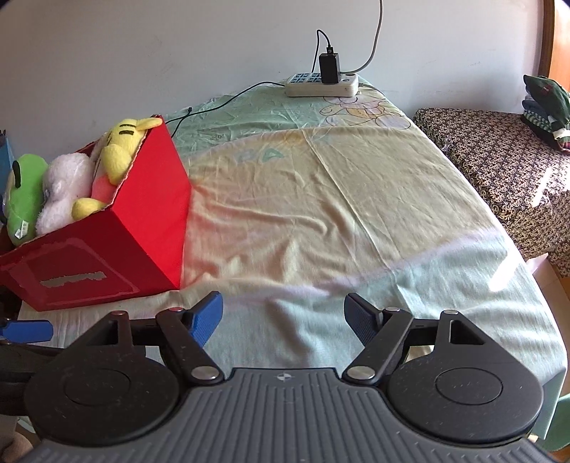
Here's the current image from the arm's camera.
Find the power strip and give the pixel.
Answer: (321, 87)
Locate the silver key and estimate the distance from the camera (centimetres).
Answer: no silver key in this image
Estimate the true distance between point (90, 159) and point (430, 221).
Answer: 41.0 cm
